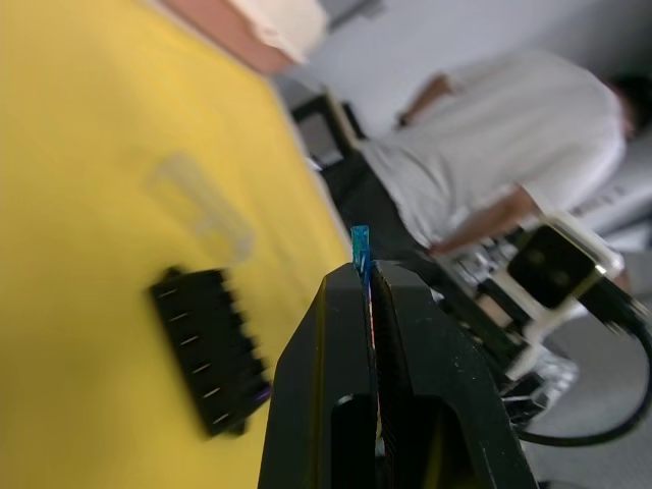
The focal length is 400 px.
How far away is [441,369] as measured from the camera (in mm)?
61

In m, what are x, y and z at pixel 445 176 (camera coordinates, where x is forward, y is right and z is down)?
(1.078, 0.329, -0.175)

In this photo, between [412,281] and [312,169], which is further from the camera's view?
[312,169]

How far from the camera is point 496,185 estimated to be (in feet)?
3.47

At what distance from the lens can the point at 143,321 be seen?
22.2cm

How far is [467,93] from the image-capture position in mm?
1115

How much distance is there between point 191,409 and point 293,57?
61.0 centimetres

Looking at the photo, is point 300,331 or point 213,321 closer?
point 300,331

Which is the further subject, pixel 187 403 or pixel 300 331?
pixel 187 403

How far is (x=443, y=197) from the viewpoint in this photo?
3.530 ft

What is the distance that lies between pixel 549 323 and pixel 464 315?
4.8cm

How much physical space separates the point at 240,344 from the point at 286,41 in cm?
52.9

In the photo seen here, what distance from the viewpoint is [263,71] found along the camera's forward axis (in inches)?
26.32

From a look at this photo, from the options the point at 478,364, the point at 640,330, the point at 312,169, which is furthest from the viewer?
the point at 312,169

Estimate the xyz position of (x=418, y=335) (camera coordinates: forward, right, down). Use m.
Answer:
(0.066, 0.016, 0.016)

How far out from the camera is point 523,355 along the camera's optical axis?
0.23m

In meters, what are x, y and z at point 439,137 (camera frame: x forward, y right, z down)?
(1.096, 0.318, -0.287)

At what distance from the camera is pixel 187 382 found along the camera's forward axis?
224 mm

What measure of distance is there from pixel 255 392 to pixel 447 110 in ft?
3.48

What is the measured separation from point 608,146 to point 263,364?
1129 mm

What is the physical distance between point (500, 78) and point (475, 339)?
42.35 inches

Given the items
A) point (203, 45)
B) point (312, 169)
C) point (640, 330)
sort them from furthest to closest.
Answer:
point (312, 169) > point (203, 45) > point (640, 330)

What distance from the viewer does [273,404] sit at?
0.199 ft
